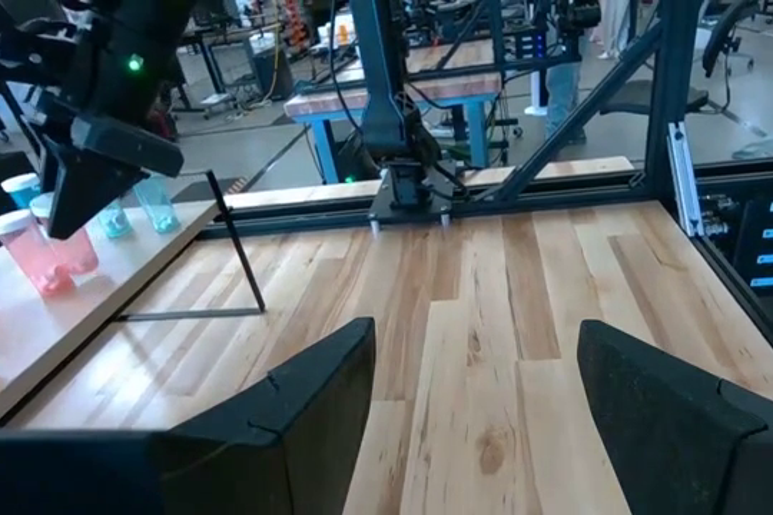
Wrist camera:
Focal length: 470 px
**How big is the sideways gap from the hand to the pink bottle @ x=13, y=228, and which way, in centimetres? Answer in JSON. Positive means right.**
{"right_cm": -32.2}

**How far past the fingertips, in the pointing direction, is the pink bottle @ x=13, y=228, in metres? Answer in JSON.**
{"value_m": 0.222}

